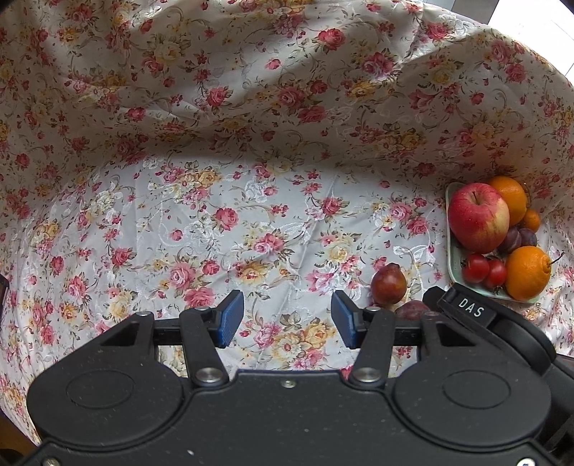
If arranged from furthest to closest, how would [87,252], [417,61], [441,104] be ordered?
[87,252] > [441,104] > [417,61]

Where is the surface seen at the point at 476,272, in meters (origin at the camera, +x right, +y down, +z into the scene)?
(0.203, 0.042, 0.239)

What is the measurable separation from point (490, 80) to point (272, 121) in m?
0.252

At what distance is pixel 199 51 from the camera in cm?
22.7

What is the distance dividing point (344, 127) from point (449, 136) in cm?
11.9

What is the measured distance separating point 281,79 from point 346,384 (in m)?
0.248

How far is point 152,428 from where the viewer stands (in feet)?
0.126

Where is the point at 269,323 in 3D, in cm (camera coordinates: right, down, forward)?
(-1.8, 8.3, 23.7)

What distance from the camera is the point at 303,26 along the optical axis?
201mm

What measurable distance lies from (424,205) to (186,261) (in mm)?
277

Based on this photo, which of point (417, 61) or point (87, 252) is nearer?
point (417, 61)

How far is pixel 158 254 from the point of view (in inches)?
10.11

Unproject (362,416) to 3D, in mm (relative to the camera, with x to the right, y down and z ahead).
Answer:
(16, 39, 46)

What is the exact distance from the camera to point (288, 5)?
0.623ft

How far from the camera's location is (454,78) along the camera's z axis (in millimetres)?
197

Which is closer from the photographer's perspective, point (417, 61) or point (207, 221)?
point (417, 61)

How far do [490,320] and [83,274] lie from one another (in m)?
0.371

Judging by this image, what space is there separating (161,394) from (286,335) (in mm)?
196

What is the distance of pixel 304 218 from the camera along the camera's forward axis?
280 millimetres

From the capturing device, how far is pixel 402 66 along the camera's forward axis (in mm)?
197

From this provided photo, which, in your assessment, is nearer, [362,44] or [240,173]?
[362,44]

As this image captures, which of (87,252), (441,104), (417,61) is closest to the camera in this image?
(417,61)

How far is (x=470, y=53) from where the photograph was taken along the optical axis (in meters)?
0.176
